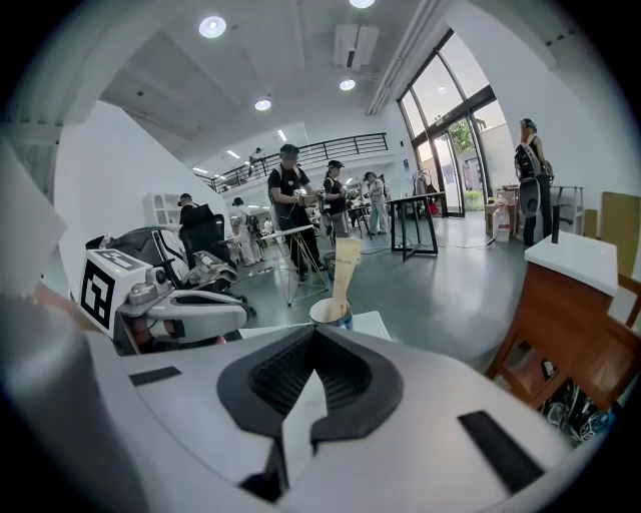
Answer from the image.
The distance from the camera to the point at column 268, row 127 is 4879 mm.
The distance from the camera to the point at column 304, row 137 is 5287 mm.
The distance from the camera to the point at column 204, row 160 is 5330 mm.
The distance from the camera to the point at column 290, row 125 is 4912 mm.
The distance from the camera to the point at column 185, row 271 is 1251 mm.
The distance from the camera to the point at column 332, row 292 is 1462 mm.
